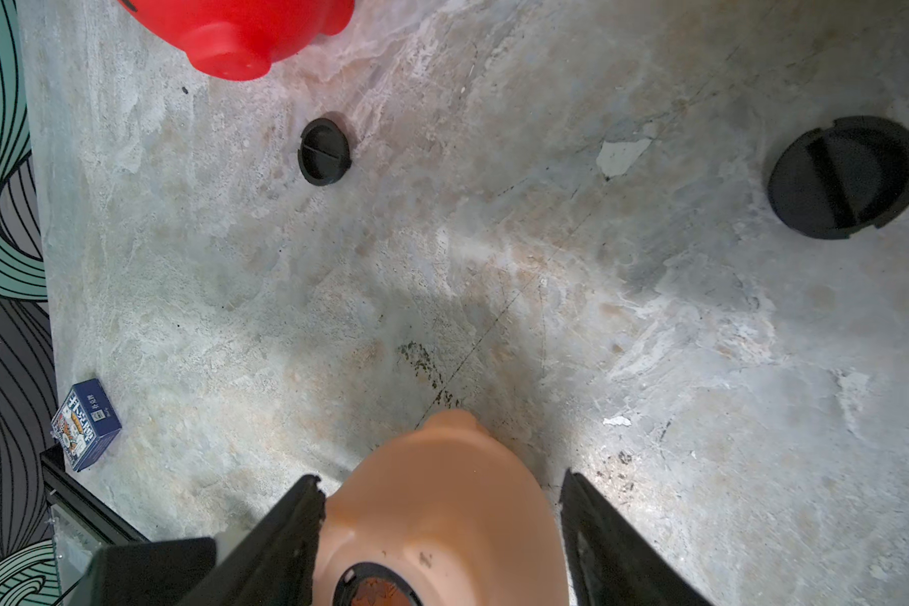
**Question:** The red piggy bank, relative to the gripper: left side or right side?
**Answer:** left

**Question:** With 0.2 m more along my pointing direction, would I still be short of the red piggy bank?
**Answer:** no

